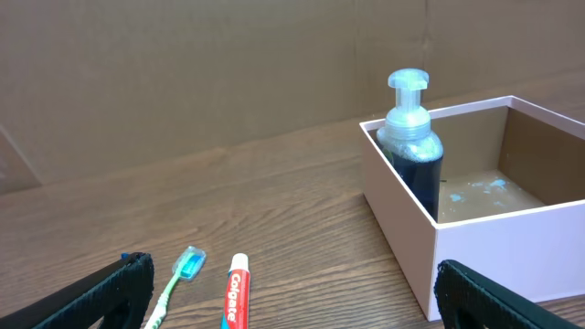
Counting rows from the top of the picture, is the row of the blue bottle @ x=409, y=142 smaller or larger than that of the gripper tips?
smaller
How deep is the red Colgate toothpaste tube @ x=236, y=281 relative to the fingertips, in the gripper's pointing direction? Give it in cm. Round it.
13
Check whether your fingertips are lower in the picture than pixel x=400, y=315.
no
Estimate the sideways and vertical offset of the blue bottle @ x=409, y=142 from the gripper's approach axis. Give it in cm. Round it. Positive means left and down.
-11, 3
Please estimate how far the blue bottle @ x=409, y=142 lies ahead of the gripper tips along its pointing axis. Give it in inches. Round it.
7
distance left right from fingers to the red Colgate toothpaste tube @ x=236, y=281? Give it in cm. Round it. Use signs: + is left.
6
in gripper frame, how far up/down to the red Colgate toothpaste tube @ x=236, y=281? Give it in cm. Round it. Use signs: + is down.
15
